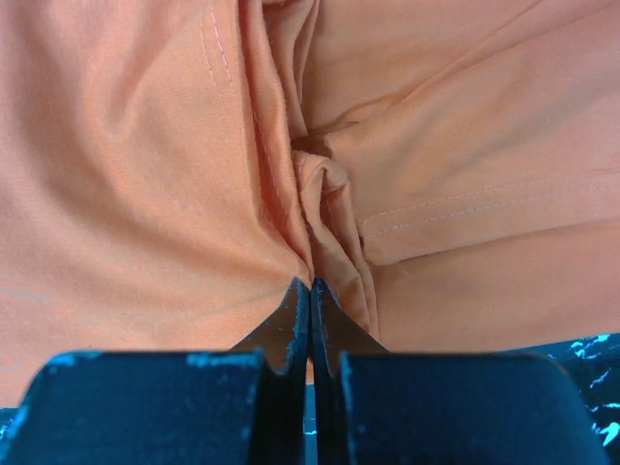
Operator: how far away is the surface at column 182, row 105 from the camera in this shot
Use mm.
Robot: About 122 mm
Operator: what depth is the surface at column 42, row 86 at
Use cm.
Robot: About 13 cm
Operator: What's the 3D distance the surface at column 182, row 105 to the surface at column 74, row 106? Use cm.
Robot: About 4 cm
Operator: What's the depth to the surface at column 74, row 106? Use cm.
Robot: About 13 cm
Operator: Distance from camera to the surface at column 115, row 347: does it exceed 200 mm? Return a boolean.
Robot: False
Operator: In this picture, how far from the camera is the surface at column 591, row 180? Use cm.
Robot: About 14 cm
